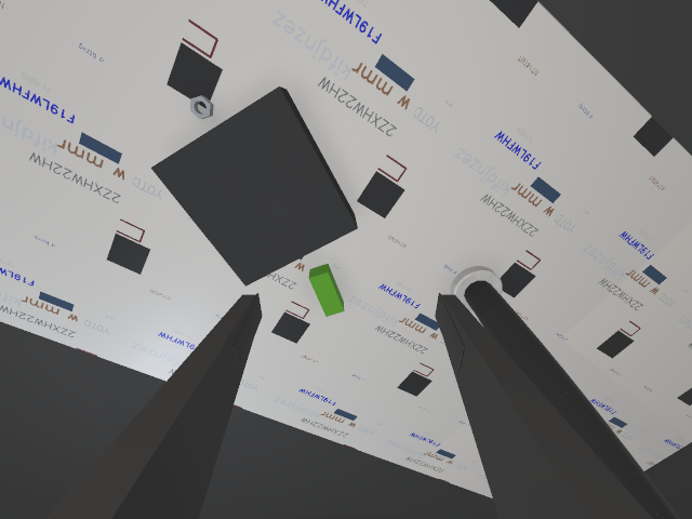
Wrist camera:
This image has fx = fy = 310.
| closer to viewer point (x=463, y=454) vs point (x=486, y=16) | Point (x=486, y=16) |
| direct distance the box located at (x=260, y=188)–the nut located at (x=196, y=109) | 144 mm |
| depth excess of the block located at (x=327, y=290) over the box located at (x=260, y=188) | 118 mm |
